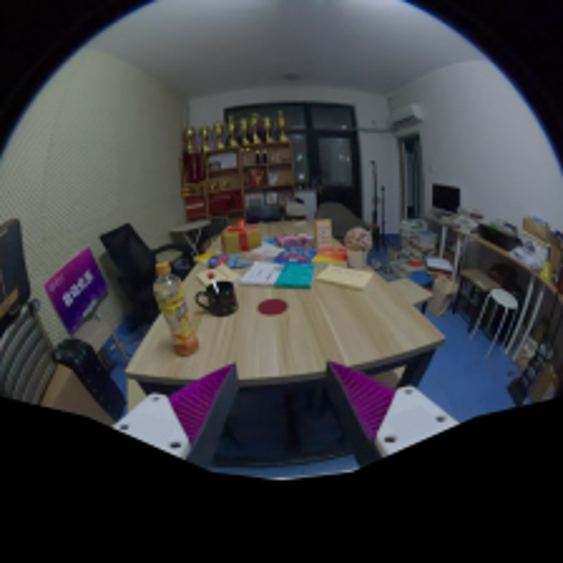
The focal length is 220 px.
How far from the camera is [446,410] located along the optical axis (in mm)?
789

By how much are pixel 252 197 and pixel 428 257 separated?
9.027 feet

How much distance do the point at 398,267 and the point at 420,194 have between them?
7.045 feet

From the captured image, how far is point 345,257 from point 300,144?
321.6cm

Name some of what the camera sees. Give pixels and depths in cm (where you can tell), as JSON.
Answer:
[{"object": "monitor", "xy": [448, 202], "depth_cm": 204.8}, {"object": "wooden table", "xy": [297, 327], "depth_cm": 55.5}, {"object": "purple sign", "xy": [76, 285]}, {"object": "dark mug", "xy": [217, 297], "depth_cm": 60.7}, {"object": "orange cap", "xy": [162, 267], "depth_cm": 39.8}]

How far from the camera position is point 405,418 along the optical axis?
71 mm

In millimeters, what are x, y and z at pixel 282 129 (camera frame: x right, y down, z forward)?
(17, -2449, 2955)

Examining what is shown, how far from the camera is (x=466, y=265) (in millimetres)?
1965

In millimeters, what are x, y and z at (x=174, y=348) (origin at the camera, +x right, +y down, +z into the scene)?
(-257, 163, 467)

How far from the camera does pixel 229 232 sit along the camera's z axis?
1.151 meters

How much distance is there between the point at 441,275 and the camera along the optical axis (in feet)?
5.744

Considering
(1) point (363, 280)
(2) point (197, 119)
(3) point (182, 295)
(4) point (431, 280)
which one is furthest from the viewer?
(2) point (197, 119)

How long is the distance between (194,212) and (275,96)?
8.332 ft

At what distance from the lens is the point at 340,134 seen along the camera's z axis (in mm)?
3195

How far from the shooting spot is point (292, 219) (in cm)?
310.1

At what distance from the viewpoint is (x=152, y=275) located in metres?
1.674

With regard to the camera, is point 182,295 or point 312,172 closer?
point 182,295

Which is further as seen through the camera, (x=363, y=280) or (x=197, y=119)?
(x=197, y=119)
